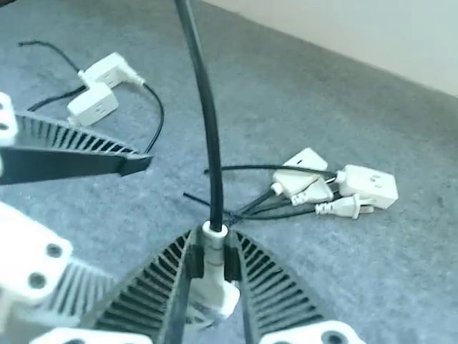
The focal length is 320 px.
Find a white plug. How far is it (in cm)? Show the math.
Pixel: (373, 184)
Endpoints: (337, 177), (397, 194)
Size in pixels = sqrt((397 - 337)^2 + (194 - 177)^2) = 62 px
Physical size ≈ 5.6 cm
Distance = focal length * physical size / size in pixels = 320 * 5.6 / 62 = 28.9 cm
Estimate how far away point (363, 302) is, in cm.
25.9
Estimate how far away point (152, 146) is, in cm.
34.6
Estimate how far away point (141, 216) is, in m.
0.30
